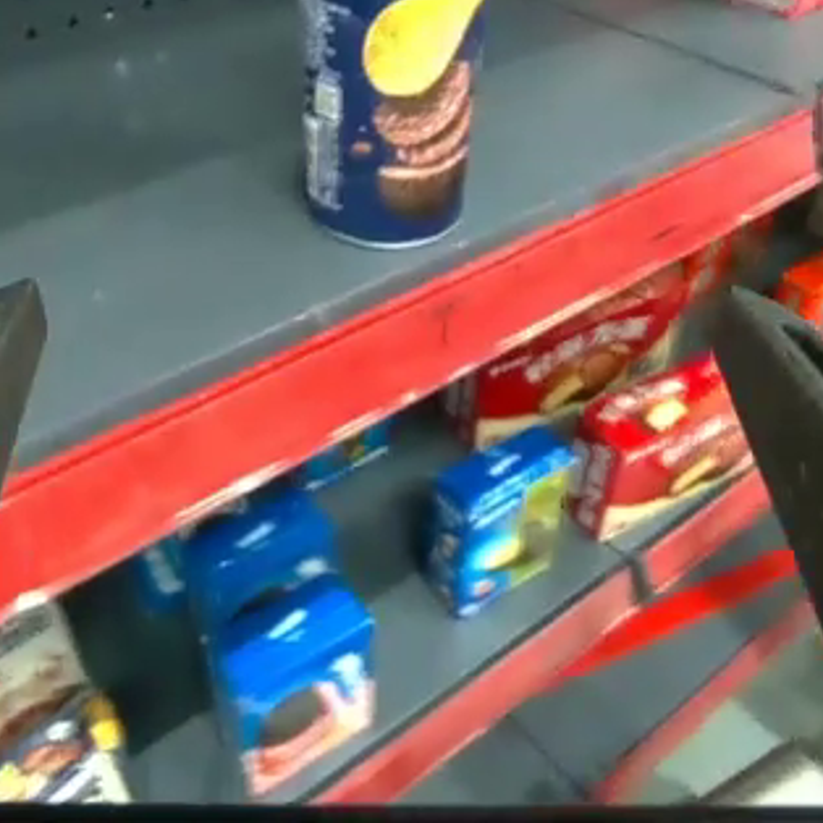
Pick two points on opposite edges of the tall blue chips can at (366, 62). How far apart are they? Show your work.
True size ≈ 5.9 cm
Opposite edges: (305, 62), (478, 62)
Size in the image = 478 − 305 = 173 px
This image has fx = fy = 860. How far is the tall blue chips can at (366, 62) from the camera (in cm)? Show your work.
Depth = focal length × true size / size in the image = 860 × 5.9 / 173 = 29.3 cm
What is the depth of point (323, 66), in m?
0.296
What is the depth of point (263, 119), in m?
0.415
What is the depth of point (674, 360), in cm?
78.8
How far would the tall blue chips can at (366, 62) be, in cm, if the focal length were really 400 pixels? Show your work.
Depth = focal length × true size / size in the image = 400 × 5.9 / 173 = 13.6 cm
